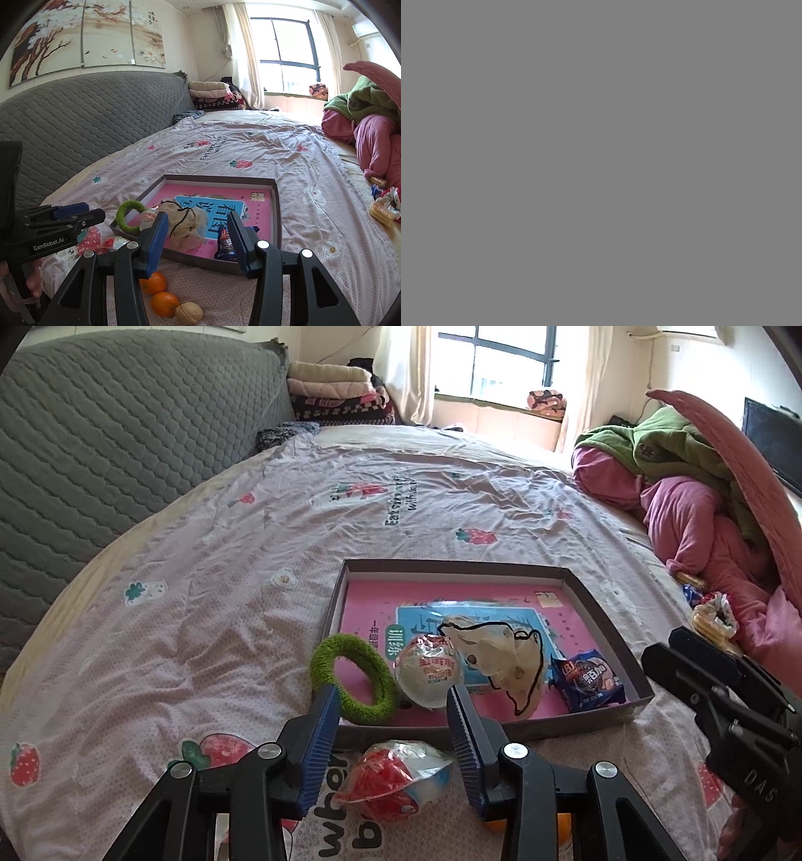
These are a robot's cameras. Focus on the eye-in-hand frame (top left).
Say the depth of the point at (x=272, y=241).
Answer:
0.212 meters
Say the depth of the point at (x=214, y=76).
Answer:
2.336 meters
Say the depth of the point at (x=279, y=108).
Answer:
2.297 meters
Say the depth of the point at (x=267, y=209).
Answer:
0.281 meters
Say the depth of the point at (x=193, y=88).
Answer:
1.750 meters
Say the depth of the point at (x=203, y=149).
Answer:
0.609 meters
